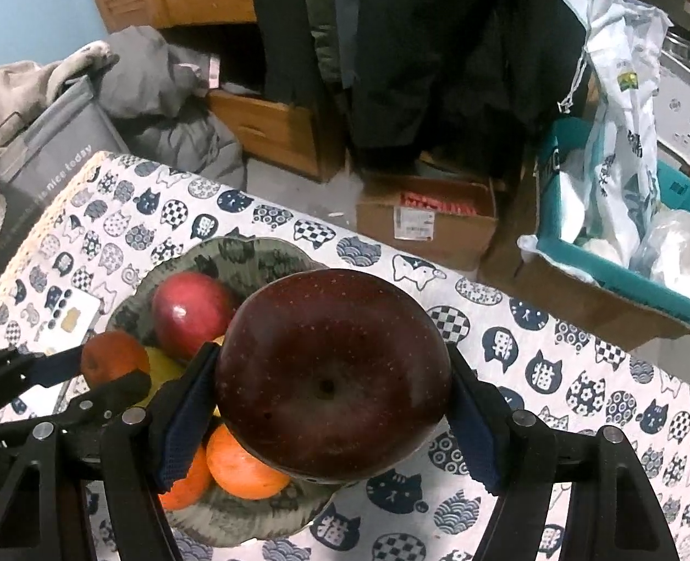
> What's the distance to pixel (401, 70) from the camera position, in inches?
About 14.1 inches from the camera.
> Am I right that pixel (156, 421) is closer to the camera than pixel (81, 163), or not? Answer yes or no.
Yes.
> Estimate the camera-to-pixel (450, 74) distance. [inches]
About 16.0 inches.
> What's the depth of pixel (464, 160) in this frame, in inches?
Its depth is about 26.5 inches.
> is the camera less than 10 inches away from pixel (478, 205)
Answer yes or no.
No.
